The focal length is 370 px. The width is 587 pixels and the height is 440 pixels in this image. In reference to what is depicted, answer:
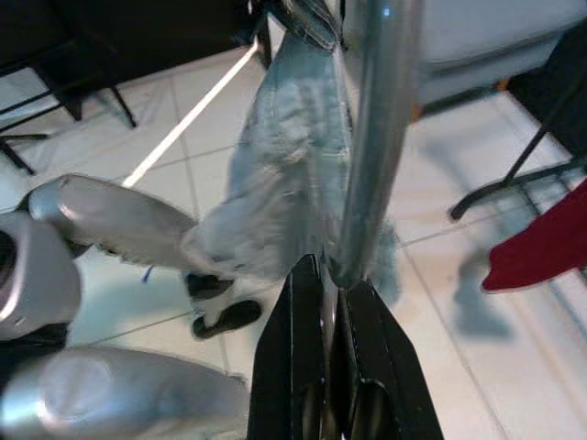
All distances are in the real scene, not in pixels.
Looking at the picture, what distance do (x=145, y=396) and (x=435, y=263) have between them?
2.784 ft

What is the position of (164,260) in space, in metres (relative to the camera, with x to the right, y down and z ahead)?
(-0.165, 0.058, 0.476)

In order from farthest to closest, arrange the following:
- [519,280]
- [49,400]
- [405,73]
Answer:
[519,280], [49,400], [405,73]

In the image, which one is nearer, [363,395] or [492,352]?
[363,395]

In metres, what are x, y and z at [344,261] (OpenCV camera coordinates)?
(0.010, 0.009, 0.071)

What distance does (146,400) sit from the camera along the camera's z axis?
1.025ft

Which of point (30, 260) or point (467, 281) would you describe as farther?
point (467, 281)

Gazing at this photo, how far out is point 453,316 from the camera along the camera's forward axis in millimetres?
915

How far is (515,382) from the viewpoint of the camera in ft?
2.719

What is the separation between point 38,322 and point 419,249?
915mm

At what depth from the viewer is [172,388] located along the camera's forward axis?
1.123 feet

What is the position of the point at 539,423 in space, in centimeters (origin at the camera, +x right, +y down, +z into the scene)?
(52.1, 44.1, 78.5)

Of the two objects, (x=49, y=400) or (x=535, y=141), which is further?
(x=535, y=141)

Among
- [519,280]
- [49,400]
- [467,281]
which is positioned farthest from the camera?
[467,281]

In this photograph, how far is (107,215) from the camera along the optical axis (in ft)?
1.274

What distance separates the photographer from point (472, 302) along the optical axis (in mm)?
930

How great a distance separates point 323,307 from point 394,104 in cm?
4.3

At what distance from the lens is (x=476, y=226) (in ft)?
3.438

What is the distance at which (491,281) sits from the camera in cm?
76.6

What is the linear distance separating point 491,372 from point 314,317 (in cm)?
95.1

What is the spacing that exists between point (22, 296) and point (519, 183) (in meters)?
1.016

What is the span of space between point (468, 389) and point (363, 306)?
0.919 meters

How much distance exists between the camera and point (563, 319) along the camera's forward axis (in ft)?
2.932
